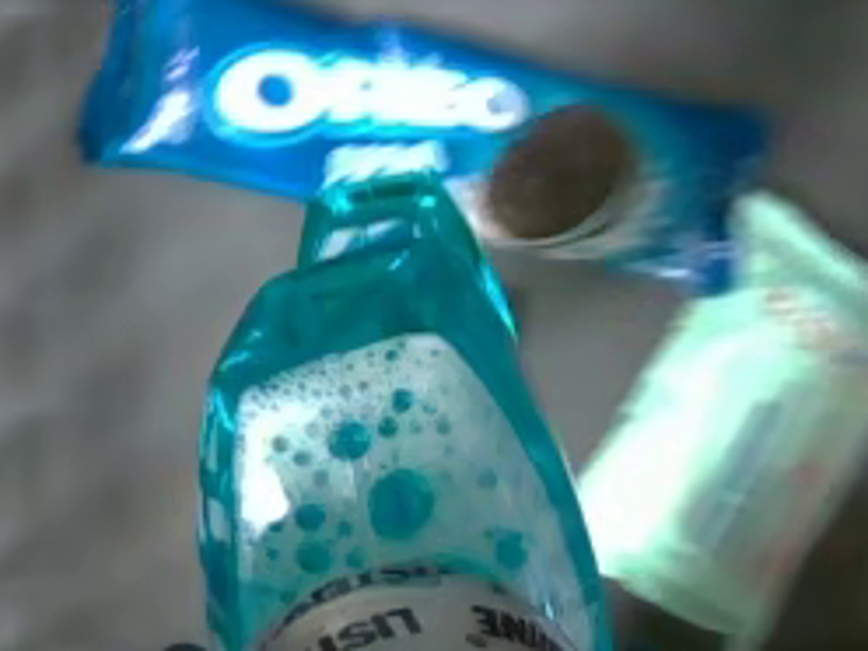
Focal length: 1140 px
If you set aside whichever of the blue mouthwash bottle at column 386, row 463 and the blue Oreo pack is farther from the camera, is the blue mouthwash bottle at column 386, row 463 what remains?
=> Yes.
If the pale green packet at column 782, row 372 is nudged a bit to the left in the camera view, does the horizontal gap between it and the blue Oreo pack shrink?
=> Yes.
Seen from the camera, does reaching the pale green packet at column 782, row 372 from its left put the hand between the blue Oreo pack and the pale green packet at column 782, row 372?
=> Yes.
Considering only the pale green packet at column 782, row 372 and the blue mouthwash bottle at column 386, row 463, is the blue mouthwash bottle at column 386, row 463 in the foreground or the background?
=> The foreground.
